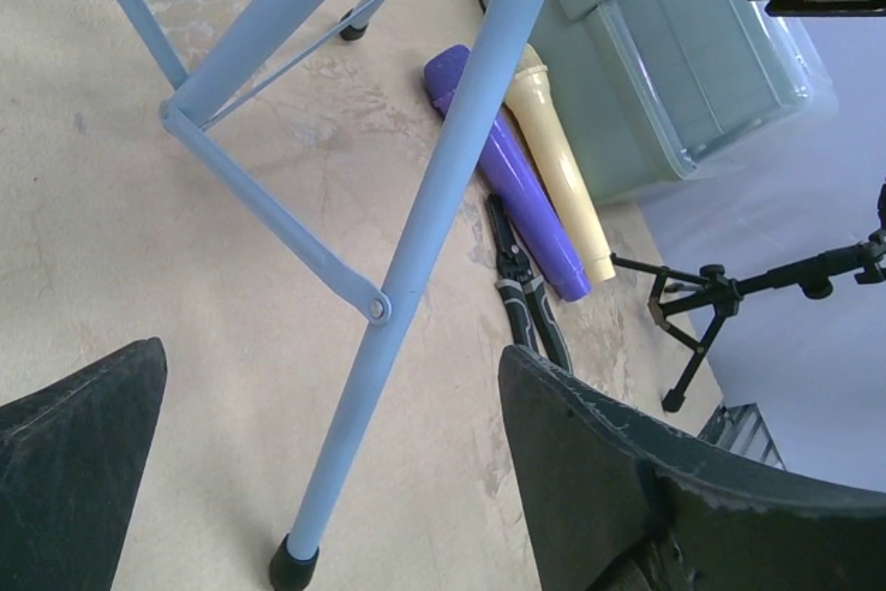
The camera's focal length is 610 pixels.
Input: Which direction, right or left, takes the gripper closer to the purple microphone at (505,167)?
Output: right
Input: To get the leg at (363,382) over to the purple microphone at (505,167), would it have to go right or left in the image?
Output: right
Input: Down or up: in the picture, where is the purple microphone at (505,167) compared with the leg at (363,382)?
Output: up
